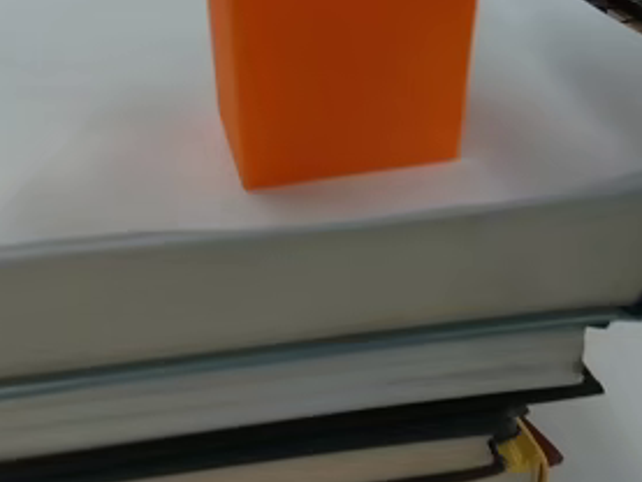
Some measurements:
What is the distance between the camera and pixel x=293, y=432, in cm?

16

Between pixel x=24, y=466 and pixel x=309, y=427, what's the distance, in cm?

6

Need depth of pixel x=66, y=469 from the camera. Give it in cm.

15

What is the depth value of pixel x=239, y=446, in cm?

15

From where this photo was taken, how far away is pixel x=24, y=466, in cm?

15

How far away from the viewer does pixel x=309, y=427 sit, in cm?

16

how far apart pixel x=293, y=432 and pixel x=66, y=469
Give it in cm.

5

